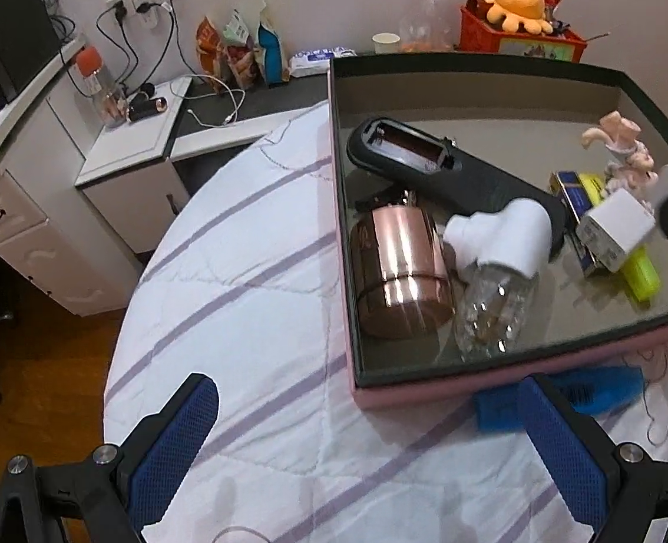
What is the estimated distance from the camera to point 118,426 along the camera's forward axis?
0.591ft

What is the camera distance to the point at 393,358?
18.3cm

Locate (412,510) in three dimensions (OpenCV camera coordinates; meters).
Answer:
(0.035, 0.114, 0.143)

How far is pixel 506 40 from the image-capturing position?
0.72 m

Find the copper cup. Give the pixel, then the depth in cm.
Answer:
[403,267], 15.9 cm

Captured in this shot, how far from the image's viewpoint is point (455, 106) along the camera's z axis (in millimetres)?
278

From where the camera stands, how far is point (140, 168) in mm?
790

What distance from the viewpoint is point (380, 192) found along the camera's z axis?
22.2 cm

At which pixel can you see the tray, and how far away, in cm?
(341, 214), 16.5 cm

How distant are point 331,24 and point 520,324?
103.9 cm

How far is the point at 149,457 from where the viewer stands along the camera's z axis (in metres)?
0.07

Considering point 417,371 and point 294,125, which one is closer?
point 417,371

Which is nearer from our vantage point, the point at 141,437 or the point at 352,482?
the point at 141,437

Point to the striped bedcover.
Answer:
[255,297]

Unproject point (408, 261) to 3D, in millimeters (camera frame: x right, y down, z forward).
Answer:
(33, -5, 161)

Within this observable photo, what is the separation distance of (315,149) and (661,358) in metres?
0.29

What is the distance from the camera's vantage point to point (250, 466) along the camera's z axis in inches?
6.38

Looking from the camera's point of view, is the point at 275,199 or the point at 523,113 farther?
the point at 523,113

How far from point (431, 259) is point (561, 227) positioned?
0.10 meters

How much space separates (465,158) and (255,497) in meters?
0.23
